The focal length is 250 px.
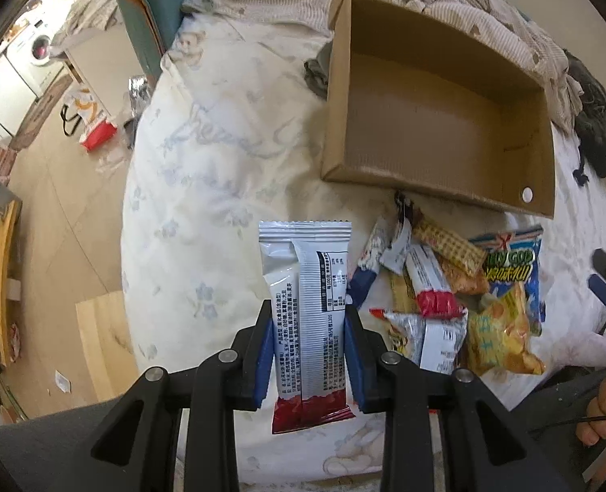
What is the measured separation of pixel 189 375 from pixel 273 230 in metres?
0.07

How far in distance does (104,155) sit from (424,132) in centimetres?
110.4

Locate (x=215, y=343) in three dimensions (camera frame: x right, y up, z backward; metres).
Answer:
(-0.077, -0.084, -0.196)

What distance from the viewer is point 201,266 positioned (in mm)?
212

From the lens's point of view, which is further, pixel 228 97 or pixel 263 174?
pixel 228 97

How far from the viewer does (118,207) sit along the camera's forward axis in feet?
2.28

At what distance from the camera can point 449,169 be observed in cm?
25.6

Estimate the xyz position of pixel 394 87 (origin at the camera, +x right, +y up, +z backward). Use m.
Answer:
(0.109, 0.192, -0.241)

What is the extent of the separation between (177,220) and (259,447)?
0.755ft

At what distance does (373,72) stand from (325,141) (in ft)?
0.39

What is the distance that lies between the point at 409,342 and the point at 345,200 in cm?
14.6

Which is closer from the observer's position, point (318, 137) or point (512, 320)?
point (512, 320)

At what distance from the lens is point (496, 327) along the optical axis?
0.495 ft

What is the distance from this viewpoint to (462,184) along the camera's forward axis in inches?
10.13

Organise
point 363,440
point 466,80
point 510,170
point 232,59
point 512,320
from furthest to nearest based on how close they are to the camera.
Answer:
point 232,59
point 510,170
point 466,80
point 363,440
point 512,320

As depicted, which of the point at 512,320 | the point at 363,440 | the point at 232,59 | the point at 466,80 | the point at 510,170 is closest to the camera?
the point at 512,320

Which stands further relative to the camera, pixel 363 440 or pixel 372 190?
pixel 372 190

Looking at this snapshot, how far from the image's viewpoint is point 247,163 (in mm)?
245

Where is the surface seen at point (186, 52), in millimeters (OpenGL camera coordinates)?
(-204, 336, -299)

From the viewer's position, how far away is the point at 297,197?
236 mm

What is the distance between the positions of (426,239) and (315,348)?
188 millimetres

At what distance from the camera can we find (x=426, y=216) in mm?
247

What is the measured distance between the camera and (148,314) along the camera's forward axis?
196mm
